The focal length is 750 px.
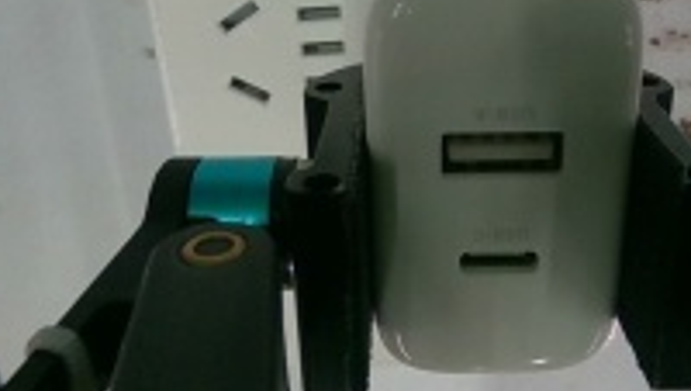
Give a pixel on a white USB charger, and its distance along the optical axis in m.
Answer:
[502, 112], 0.089 m

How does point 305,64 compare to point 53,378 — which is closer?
point 53,378

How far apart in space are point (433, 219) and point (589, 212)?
0.020 meters

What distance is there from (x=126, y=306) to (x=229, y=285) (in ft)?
0.049

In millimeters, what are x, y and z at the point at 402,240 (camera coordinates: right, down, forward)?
(7, 6, 97)

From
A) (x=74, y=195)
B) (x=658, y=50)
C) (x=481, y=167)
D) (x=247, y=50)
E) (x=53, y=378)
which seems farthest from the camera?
(x=74, y=195)

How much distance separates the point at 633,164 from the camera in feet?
0.305

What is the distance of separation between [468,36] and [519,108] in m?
0.011

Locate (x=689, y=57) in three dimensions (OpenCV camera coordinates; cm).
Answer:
(7.6, -3.0, 15.8)

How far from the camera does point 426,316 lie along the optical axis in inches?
3.97

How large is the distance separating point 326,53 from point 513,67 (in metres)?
0.054

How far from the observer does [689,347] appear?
8.8 cm

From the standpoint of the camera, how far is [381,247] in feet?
0.324

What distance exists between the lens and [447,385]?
200 mm

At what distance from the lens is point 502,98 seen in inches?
3.47

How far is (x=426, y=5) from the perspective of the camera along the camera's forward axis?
0.084 meters

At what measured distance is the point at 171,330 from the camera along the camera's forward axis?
2.57 inches

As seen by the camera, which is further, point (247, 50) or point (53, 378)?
point (247, 50)
